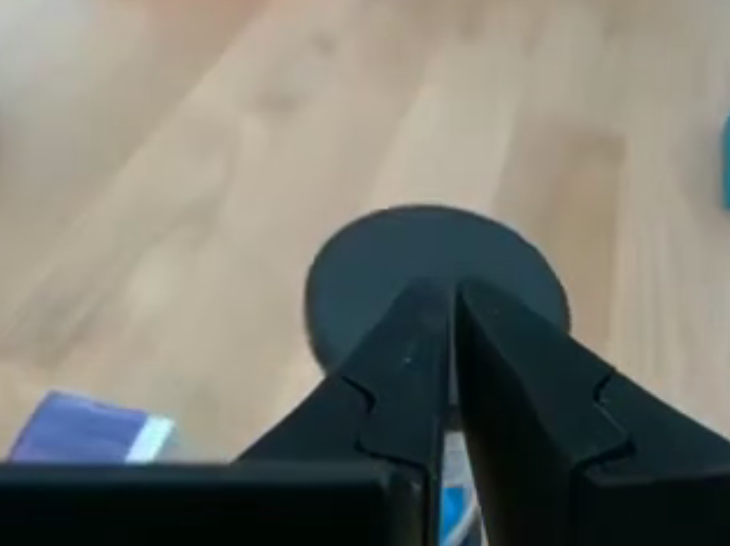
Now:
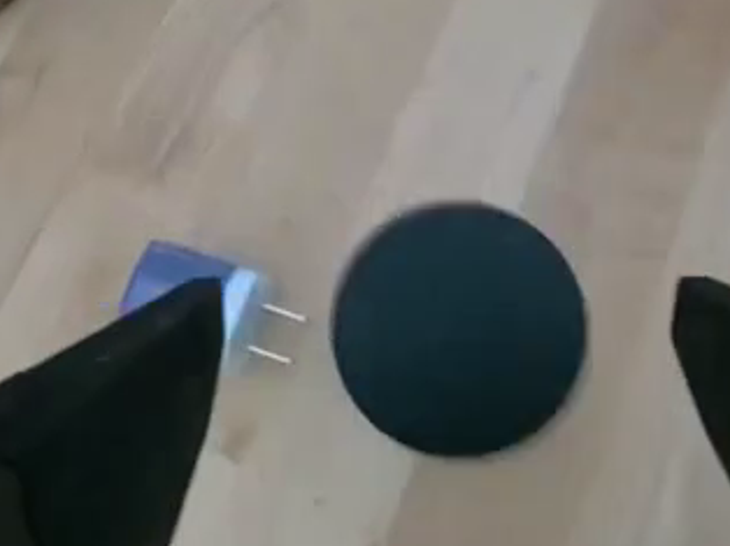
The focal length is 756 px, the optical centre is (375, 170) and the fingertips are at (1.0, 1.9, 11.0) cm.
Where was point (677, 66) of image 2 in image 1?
[568, 252]
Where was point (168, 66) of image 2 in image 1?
[77, 260]
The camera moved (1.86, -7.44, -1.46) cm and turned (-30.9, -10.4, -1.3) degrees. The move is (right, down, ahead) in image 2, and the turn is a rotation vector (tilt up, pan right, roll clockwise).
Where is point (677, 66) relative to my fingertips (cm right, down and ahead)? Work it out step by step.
Same point in image 1: (568, 252)
Lens distortion: small
Corrected for the turn = (568, 252) rotated by (30.9, 10.4, 1.3) degrees = (756, -182)
Parallax in y = -182 - 66 = -248 px
Pixels from centre = -182 - 170 = -352 px
Depth = (focal length × move down - pixels from centre × move ahead) / parallax = (756 × (-7.44) - (-352) × (-1.46)) / (-248) = (-5624.64 - 513.92) / (-248) = -6138.56 / (-248) = 24.8 cm
Right of the camera = (x - centre x) × depth / focal length = (677 - 375) × 24.8 / 756 = 9.9 cm
Down from the camera = (y - centre y) × depth / focal length = (66 - 170) × 24.8 / 756 = -3.4 cm
From the fingertips = (right, down, depth) - fingertips = (9.9, -3.4, 24.8) - (1.0, 1.9, 11.0) = (8.9, -5.3, 13.8) cm
If I closed now, would that point be between the fingertips? no
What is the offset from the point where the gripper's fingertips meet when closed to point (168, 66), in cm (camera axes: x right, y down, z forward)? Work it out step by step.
Same point in image 1: (77, 260)
Lens distortion: small
Corrected for the turn = (77, 260) rotated by (30.9, 10.4, 1.3) degrees = (214, -168)
Parallax in y = -168 - 66 = -234 px
Pixels from centre = -168 - 170 = -338 px
Depth = (focal length × move down - pixels from centre × move ahead) / parallax = (756 × (-7.44) - (-338) × (-1.46)) / (-234) = (-5624.64 - 493.48) / (-234) = -6118.12 / (-234) = 26.1 cm
Right of the camera = (x - centre x) × depth / focal length = (168 - 375) × 26.1 / 756 = -7.1 cm
Down from the camera = (y - centre y) × depth / focal length = (66 - 170) × 26.1 / 756 = -3.6 cm
From the fingertips = (right, down, depth) - fingertips = (-7.1, -3.6, 26.1) - (1.0, 1.9, 11.0) = (-8.1, -5.5, 15.1) cm
If I closed now, would that point be between the fingertips? no
